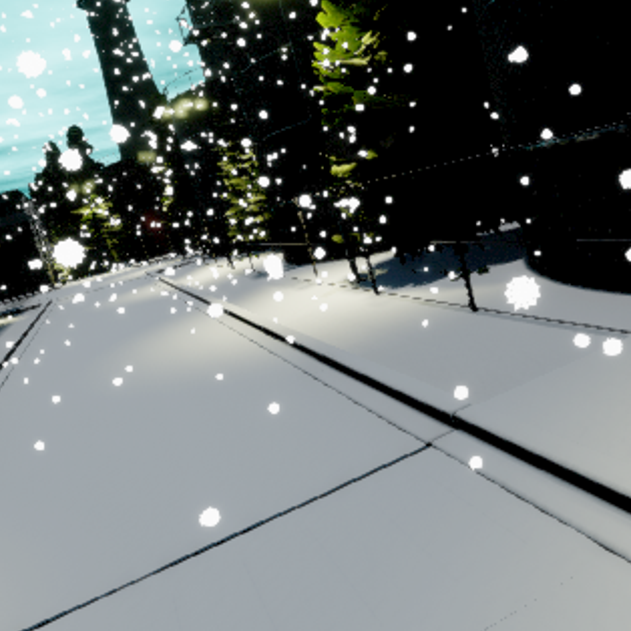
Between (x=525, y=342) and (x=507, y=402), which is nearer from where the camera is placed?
(x=507, y=402)

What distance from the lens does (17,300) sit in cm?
6984

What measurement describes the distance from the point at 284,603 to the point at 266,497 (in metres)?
2.18

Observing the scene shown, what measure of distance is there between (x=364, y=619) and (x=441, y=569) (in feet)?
2.52

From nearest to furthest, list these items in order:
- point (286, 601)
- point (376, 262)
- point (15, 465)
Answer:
point (286, 601) < point (15, 465) < point (376, 262)

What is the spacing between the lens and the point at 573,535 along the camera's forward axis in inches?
208

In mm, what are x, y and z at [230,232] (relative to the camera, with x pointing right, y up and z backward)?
(-5526, 5708, -44579)

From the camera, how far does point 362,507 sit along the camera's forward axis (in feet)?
22.6

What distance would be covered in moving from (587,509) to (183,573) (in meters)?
3.98

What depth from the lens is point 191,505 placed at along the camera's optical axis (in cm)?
826

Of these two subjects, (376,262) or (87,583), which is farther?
(376,262)

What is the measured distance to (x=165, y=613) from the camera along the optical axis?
615 centimetres

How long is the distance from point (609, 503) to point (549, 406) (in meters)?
1.89

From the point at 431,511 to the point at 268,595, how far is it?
1.71 meters

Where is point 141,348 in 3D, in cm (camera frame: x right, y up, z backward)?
(-518, -99, -2062)

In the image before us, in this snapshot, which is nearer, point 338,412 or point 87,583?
point 87,583

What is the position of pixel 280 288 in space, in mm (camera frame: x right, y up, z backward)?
(-1209, 1066, -25211)

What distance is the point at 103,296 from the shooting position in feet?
149

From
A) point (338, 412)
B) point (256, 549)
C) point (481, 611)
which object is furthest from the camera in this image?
point (338, 412)

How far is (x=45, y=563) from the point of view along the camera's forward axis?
7.96 meters

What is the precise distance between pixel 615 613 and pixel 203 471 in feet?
19.9

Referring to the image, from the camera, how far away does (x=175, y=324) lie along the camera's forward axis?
2363 cm

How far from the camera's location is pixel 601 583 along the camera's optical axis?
183 inches
